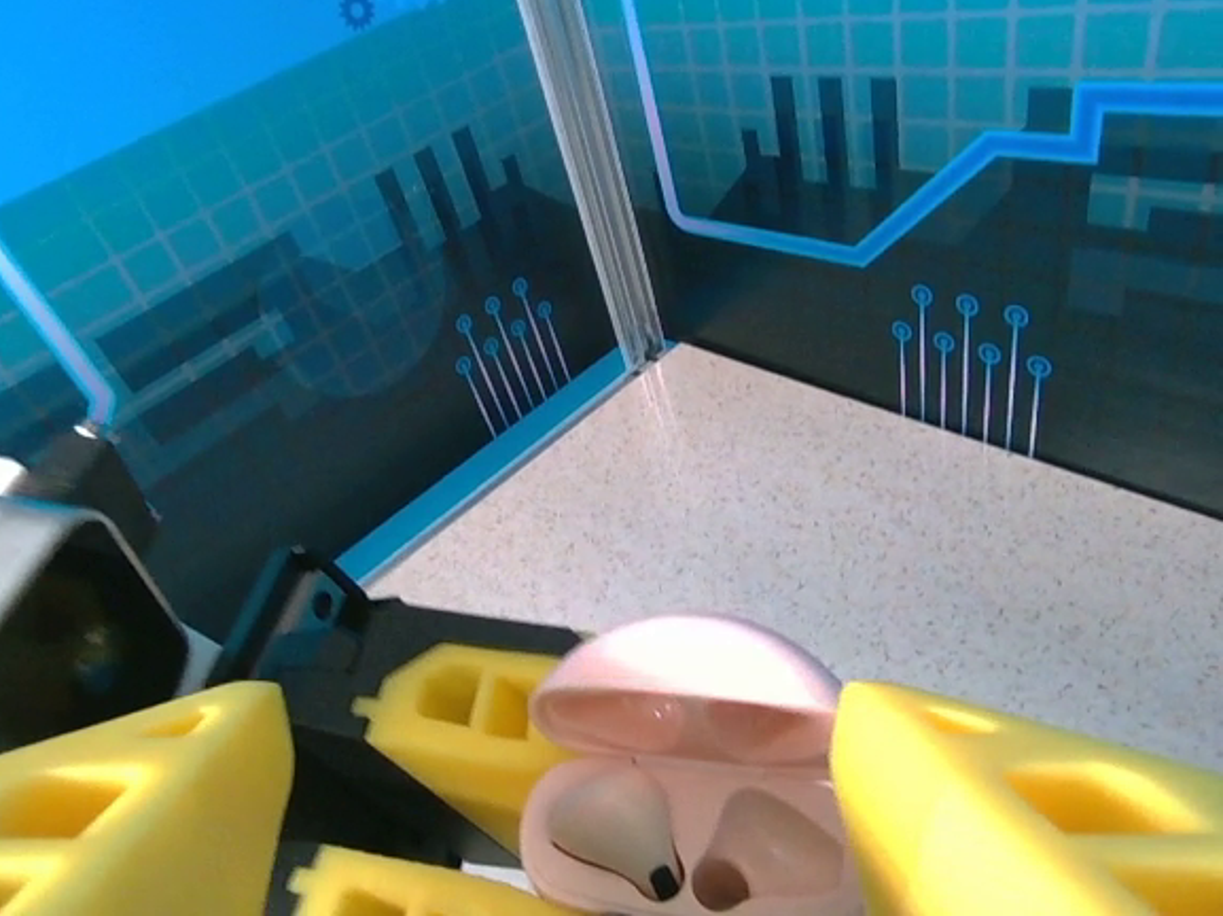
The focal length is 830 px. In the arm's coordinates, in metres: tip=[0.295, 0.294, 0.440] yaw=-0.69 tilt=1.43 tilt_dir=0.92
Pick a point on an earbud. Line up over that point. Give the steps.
Earbud: at (609, 821)
Spot straight below the gripper: (624, 862)
Gap right in the picture ≈ -0.002 m
Gap up in the picture ≈ 0.006 m
Picture right, in the arm's axes = (cos(yaw), sin(yaw)) = (cos(-0.69), sin(-0.69)) = (0.771, -0.637)
Picture up, in the arm's axes = (-sin(yaw), cos(yaw)) = (0.637, 0.771)
Move = gap right × picture right + gap up × picture up = -0.002 × (0.771, -0.637) + 0.006 × (0.637, 0.771) = (0.002, 0.006) m
Goal = tip + move = (0.295, 0.294) + (0.002, 0.006) = (0.297, 0.300) m
Length of the move = √(0.002² + 0.006²) = 0.006 m
Lined up before the move (within 0.02 m)? 0.006 < 0.02, so yes
